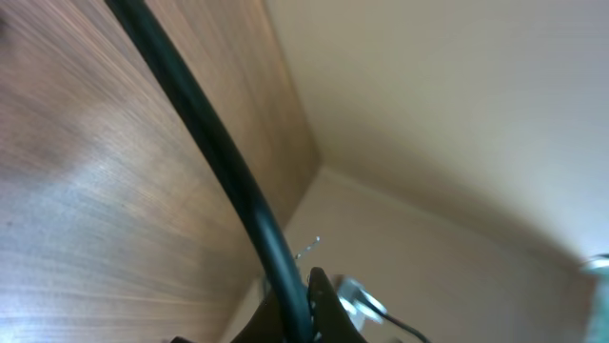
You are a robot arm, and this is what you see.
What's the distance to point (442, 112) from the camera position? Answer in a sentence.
The depth is 527 mm.
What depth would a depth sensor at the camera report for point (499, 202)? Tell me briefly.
Somewhere near 691 mm.
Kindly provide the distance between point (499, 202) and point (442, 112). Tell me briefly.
Approximately 309 mm.
